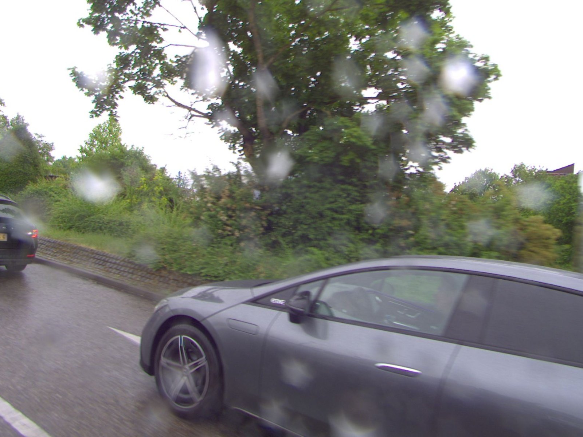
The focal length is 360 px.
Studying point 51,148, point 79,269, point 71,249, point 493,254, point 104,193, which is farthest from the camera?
point 51,148

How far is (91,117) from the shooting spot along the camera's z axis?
9.86 m

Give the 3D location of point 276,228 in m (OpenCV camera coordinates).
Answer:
(-0.35, 0.22, 8.37)

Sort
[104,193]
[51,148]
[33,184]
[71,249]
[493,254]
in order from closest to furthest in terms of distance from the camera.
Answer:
[493,254] → [71,249] → [104,193] → [33,184] → [51,148]

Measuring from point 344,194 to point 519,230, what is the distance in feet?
10.8

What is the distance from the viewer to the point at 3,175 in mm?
16451

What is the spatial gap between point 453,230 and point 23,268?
8.06 m

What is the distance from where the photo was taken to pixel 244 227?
7684 millimetres

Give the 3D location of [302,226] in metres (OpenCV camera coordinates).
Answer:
(0.21, 0.14, 7.06)

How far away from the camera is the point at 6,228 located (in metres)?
6.04

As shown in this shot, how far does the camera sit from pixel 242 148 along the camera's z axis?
953 centimetres

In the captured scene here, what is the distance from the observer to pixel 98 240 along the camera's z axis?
9.66 metres

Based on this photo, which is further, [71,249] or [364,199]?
[71,249]

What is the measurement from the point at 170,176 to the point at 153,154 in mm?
2062

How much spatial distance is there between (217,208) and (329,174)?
2.48 meters

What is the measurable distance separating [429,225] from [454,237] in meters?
0.66

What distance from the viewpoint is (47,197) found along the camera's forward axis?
13.9 m

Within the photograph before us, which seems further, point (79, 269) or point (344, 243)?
point (79, 269)

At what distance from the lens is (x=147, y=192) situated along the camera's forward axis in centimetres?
1438

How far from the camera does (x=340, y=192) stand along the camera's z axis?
704 centimetres

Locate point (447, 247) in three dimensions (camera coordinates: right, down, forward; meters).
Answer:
(2.63, 0.47, 6.10)

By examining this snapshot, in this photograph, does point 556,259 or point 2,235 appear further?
point 556,259

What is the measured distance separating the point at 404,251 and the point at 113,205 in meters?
11.8
